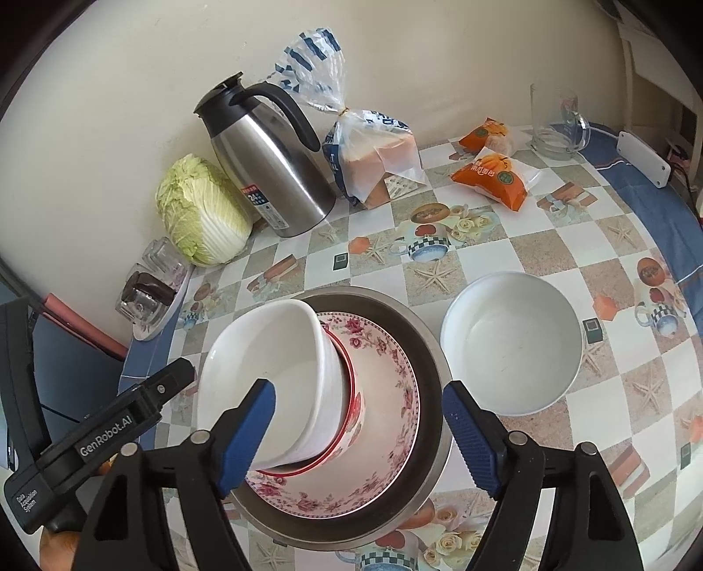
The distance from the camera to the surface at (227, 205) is 38.9cm.
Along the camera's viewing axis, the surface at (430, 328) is 25.6cm out.
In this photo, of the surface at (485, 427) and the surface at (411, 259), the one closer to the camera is the surface at (485, 427).
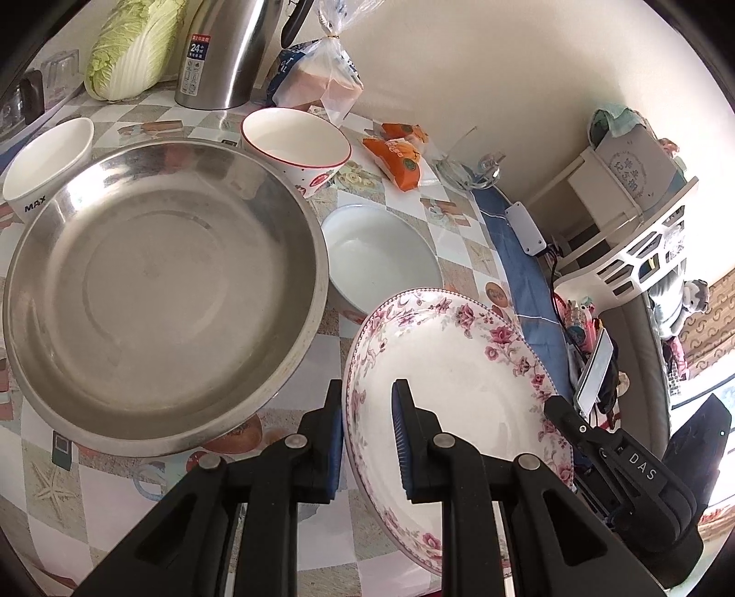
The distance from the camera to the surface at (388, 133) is 41.5cm.
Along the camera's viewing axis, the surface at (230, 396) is 12.8cm out.
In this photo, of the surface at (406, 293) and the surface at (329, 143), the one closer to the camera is the surface at (406, 293).
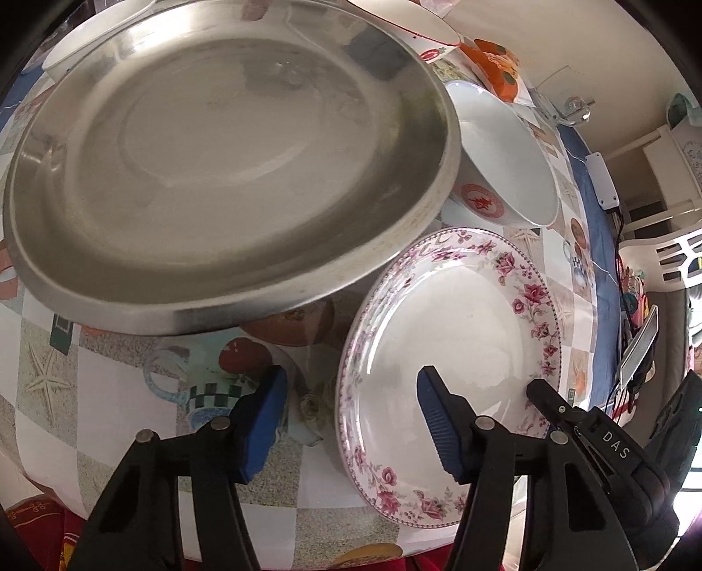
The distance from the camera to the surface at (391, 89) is 12.1cm.
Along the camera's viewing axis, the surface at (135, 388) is 9.5cm out.
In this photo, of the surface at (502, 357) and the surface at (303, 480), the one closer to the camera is the surface at (303, 480).
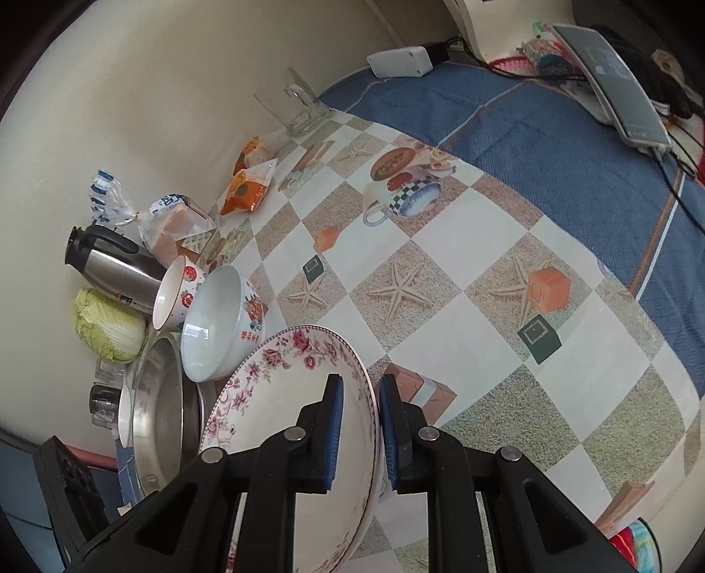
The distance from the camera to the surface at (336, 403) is 10.0cm.
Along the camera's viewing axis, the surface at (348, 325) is 20.5cm out.
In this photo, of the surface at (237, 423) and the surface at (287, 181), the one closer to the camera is the surface at (237, 423).
